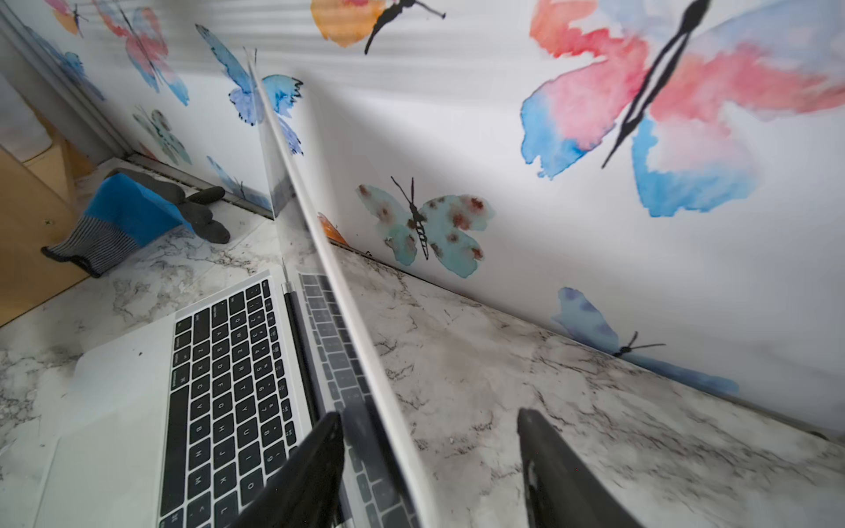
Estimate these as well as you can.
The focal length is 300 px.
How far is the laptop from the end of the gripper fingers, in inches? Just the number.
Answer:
10.4
